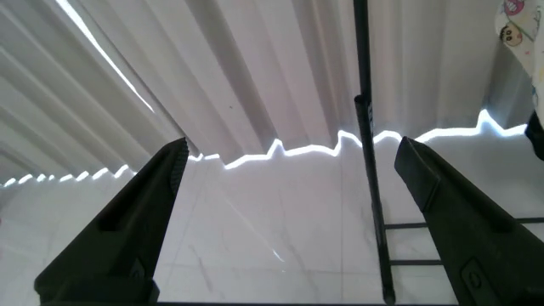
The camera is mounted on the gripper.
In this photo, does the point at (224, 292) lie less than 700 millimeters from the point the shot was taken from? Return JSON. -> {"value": false}
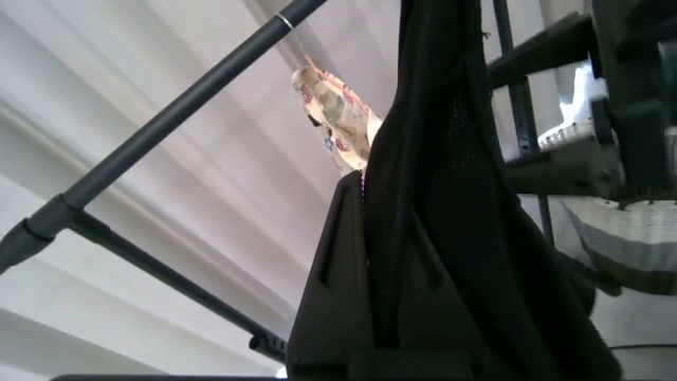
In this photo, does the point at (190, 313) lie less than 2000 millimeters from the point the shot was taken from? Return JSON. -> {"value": true}
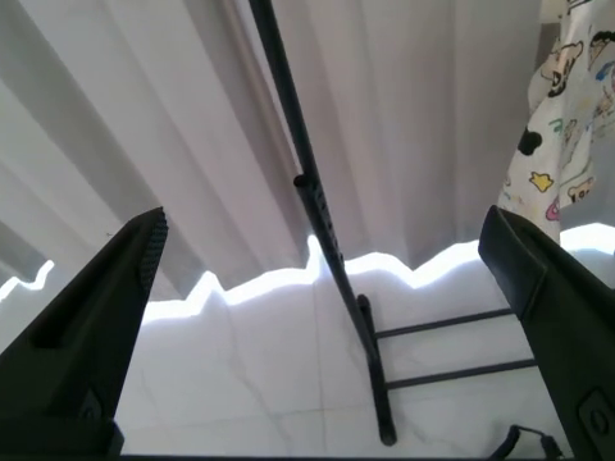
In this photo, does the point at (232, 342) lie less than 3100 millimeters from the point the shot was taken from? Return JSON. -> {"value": true}
